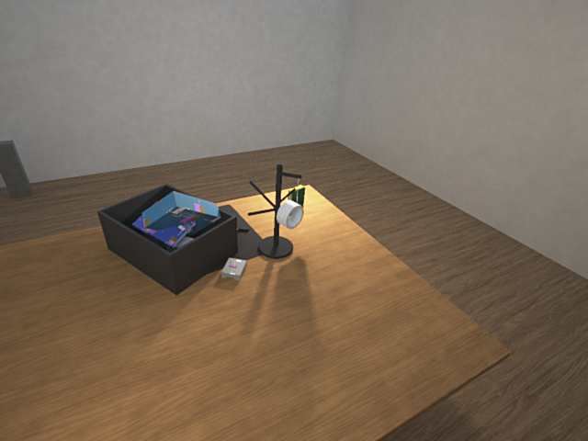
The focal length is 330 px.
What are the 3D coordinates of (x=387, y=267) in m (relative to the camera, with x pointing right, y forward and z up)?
(0.367, 1.319, -0.186)

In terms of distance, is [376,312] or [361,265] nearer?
[376,312]

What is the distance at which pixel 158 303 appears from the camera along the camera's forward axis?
1.089 metres

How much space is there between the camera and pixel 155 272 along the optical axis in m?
1.140

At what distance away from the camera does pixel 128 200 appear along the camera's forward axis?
50.64 inches

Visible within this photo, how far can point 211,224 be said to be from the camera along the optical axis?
4.396 feet

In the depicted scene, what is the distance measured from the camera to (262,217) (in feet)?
5.141

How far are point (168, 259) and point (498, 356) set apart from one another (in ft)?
3.430

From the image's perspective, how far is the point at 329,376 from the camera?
915 mm

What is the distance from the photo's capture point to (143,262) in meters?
1.162

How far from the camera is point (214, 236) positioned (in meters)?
1.178

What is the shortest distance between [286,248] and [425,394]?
0.696 m

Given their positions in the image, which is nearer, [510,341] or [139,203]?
[139,203]

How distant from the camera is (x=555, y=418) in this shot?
1.597 metres

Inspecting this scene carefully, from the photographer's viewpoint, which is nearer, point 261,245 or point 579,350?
point 261,245

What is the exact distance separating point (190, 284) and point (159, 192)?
1.499 ft

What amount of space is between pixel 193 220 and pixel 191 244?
0.144 m

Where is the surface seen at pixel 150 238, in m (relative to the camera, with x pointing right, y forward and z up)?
(-0.588, 1.370, -0.073)

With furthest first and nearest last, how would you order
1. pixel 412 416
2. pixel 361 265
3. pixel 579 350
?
pixel 579 350, pixel 361 265, pixel 412 416

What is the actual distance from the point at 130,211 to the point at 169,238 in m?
0.266

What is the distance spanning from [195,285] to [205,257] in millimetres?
101

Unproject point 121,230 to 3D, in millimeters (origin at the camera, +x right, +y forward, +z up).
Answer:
(-594, 1154, -33)

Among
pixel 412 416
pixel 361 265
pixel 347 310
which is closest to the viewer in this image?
pixel 412 416
